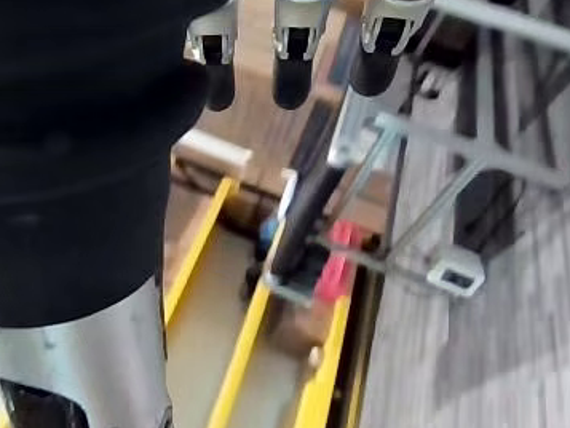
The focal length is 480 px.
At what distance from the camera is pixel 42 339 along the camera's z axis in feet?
0.30

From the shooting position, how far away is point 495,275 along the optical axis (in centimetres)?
154.9

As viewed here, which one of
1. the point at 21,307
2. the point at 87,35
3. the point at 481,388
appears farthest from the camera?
the point at 481,388

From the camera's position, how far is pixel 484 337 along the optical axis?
4.827ft

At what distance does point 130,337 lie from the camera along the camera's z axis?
0.10 m

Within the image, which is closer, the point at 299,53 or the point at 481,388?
the point at 299,53

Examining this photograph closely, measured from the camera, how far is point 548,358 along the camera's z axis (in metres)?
1.19

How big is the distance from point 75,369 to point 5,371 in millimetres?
15

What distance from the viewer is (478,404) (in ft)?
4.49

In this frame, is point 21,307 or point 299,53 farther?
point 299,53

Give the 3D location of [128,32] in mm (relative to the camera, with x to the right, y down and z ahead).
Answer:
(-17, -20, 51)

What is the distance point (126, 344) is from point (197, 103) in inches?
2.46

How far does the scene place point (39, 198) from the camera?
6.5cm

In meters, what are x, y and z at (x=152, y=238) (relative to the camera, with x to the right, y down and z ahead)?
(-0.026, 0.005, 0.093)

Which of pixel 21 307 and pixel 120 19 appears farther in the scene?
pixel 21 307

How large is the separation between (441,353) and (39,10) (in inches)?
69.43

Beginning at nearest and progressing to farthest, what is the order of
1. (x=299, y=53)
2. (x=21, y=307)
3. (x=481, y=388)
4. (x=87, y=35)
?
(x=87, y=35), (x=21, y=307), (x=299, y=53), (x=481, y=388)

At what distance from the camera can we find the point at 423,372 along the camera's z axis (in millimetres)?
1717

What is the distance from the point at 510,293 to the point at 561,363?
11.83 inches

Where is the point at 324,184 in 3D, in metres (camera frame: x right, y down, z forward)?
(0.093, -0.070, 1.174)

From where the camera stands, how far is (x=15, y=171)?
59 millimetres

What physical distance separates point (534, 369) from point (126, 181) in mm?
1350

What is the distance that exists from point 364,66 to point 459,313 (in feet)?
5.27
